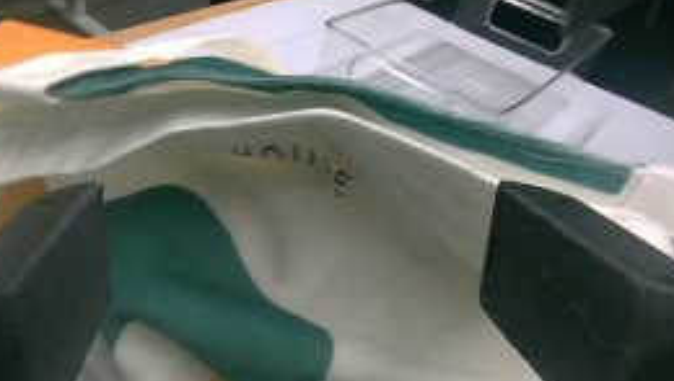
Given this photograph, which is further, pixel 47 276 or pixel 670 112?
pixel 670 112

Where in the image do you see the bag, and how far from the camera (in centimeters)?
(270, 263), 19.5 centimeters

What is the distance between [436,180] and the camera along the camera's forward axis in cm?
13.7

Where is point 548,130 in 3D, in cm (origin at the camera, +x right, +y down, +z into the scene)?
(19.8, -5.5, 57.2)

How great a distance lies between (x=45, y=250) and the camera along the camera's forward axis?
0.244 feet

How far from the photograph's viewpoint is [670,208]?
15.2 cm

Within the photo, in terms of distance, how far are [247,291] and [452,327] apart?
68 millimetres

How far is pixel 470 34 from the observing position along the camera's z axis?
2.145 ft

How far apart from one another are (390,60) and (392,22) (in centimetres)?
15.1

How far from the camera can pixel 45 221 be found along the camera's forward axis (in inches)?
3.23

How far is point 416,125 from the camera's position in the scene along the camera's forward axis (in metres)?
0.147

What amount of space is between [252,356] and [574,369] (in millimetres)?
109

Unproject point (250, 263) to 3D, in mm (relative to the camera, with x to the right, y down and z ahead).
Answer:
(-31, 26, 196)

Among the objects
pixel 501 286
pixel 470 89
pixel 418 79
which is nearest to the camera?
pixel 501 286

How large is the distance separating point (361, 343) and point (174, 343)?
0.062m

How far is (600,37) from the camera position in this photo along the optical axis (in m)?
0.583

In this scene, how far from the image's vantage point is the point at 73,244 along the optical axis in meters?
0.084

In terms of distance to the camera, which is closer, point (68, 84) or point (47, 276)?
point (47, 276)
